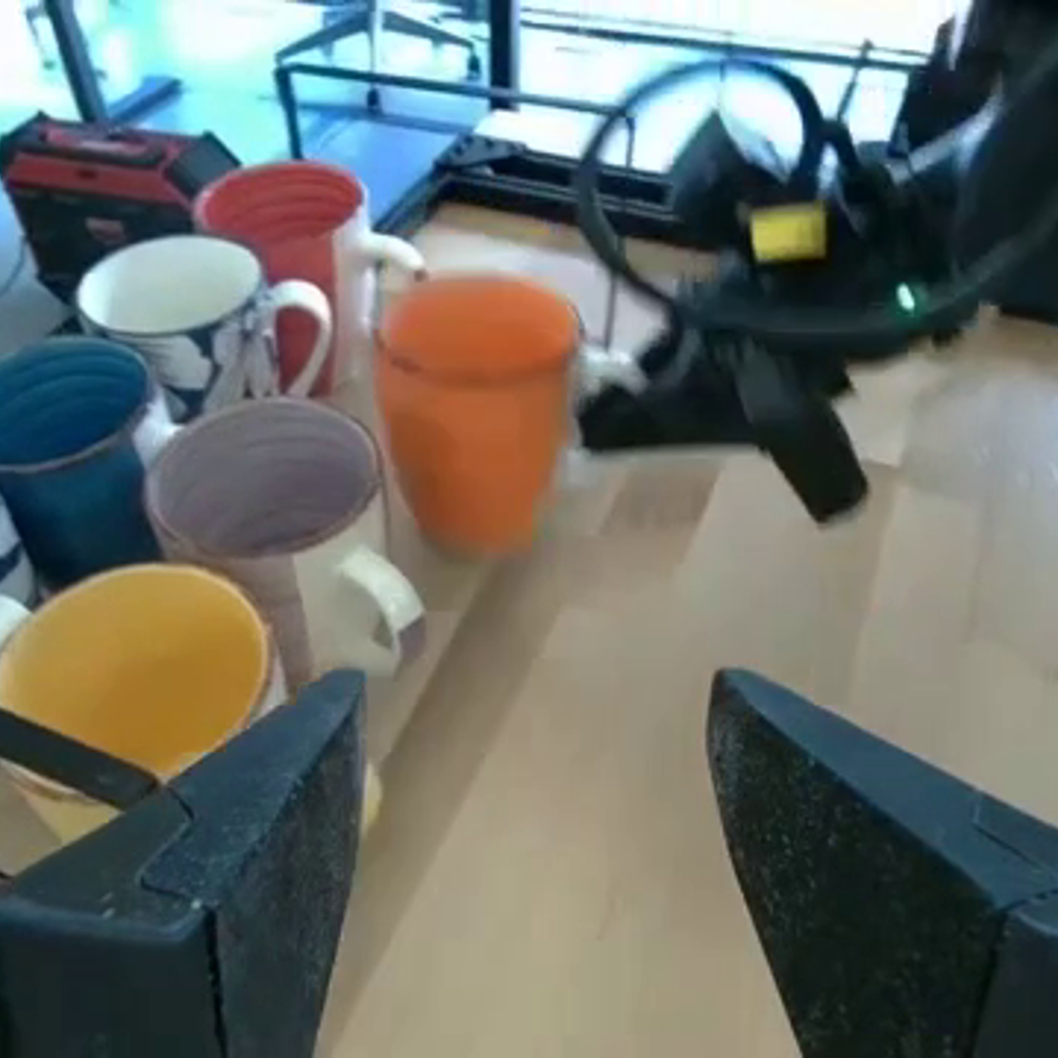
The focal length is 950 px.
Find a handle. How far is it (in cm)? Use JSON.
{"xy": [362, 571], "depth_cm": 33.6}
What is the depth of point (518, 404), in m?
0.38
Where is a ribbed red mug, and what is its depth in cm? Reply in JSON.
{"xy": [283, 207], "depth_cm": 49.8}
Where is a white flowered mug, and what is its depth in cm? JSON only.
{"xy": [180, 298], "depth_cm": 43.9}
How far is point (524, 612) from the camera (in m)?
0.49
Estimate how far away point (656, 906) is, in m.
0.38
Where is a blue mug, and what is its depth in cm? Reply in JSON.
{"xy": [57, 424], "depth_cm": 40.5}
